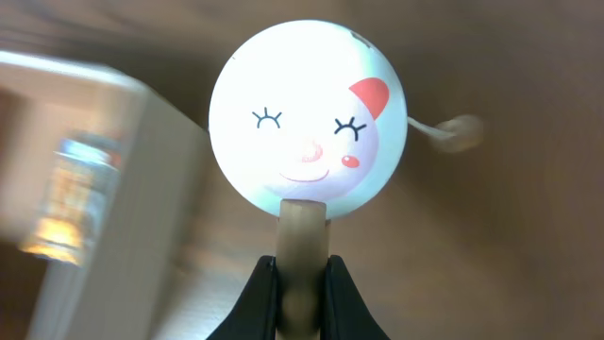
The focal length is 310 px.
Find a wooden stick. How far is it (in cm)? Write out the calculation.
Position in the image: (303, 230)
Edges: (277, 270), (324, 270)
Size in the image = 324 − 277 = 47 px
True size ≈ 1.2 cm
Depth = focal length × true size ÷ size in the image = 310 × 1.2 ÷ 47 = 7.9 cm
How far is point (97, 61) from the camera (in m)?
0.301
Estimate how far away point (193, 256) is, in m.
0.251
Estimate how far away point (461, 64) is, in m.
0.264
